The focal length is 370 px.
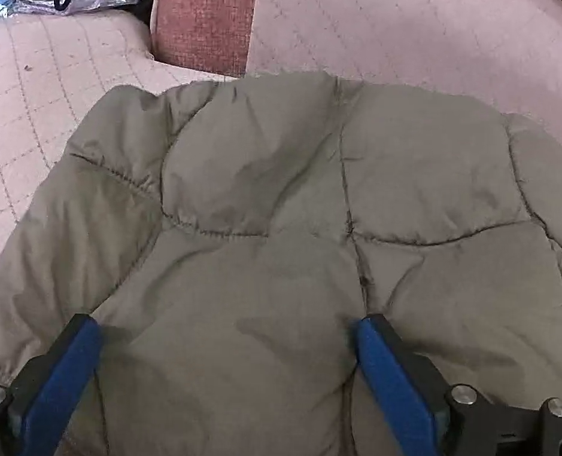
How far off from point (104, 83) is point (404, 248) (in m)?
0.27

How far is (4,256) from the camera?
0.349 feet

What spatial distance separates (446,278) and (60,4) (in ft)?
1.36

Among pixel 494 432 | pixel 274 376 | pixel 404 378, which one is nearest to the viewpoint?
pixel 494 432

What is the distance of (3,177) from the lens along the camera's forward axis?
19.4 cm

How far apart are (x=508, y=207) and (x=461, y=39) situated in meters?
0.28

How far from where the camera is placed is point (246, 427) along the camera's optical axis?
0.10 metres

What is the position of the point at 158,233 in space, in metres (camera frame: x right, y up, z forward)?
(-0.047, -0.002, 0.135)

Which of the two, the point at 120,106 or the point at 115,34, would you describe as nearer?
the point at 120,106

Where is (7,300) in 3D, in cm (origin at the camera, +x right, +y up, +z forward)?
(-8.9, -2.5, 9.6)

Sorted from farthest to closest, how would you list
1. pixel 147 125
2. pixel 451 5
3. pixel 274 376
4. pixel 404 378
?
pixel 451 5, pixel 147 125, pixel 274 376, pixel 404 378

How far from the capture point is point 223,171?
13.7cm

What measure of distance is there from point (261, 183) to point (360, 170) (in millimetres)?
40

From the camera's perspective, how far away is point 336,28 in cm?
31.1

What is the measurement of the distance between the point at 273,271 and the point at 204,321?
30 mm

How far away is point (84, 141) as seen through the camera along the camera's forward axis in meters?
0.14

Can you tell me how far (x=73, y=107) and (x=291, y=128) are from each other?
20.0 centimetres

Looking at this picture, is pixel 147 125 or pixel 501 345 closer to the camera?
pixel 501 345

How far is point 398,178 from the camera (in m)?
0.14

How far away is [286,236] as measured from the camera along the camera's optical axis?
0.457ft

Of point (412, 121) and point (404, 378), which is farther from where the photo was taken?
point (412, 121)

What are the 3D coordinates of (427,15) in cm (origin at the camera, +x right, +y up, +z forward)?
(15.3, 20.7, 30.2)

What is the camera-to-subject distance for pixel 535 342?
0.10 metres
